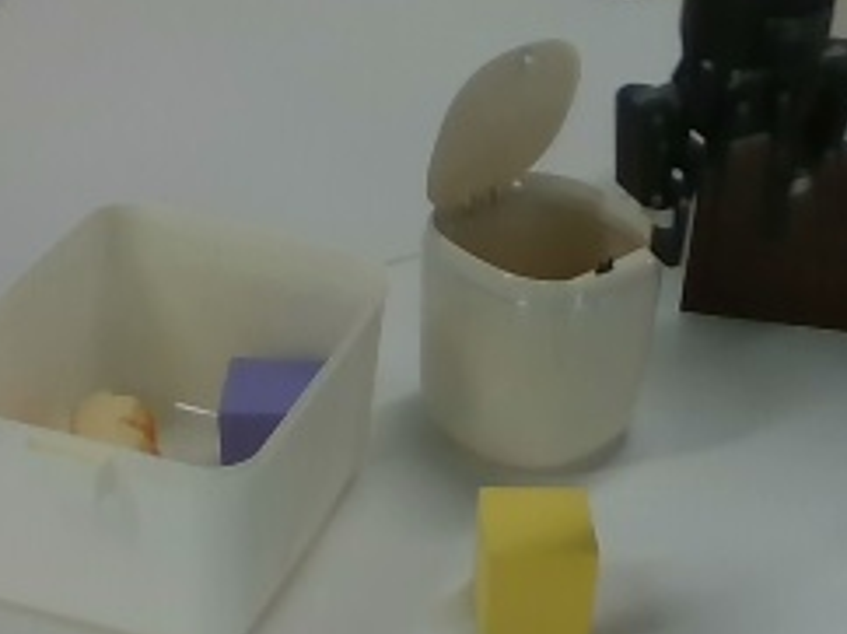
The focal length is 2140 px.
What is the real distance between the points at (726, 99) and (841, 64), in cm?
7.7
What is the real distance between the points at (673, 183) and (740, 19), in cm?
9.9
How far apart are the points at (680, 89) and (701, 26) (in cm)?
3.3
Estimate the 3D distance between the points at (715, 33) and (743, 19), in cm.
1.7
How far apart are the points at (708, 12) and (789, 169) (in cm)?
12.7
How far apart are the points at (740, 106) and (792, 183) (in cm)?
8.2
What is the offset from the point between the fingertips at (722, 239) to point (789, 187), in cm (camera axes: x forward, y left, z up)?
-0.8, -3.4, 2.7
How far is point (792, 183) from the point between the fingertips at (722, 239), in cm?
4.7
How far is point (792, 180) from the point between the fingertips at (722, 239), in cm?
4.8
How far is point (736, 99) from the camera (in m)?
1.046
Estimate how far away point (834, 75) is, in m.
1.089
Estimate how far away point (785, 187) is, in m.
1.119
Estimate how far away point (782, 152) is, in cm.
111.6
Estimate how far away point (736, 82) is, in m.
1.046
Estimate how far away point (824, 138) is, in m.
1.111
